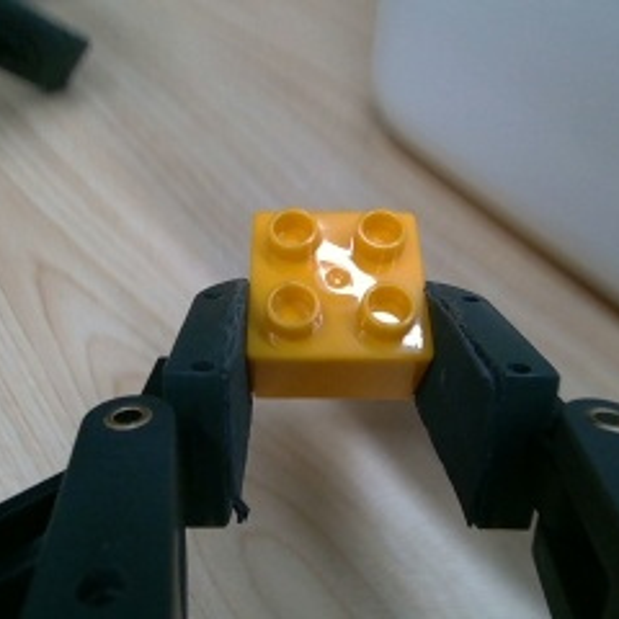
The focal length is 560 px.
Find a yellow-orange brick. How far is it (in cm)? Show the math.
Location: (339, 339)
Endpoints: (251, 302), (424, 306)
Size in pixels = sqrt((424 - 251)^2 + (306 - 302)^2) = 173 px
Physical size ≈ 3.0 cm
Distance from the camera = focal length * physical size / size in pixels = 560 * 3.0 / 173 = 9.7 cm
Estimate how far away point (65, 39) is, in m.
0.191
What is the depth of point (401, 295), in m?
0.095
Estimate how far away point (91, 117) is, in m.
0.203
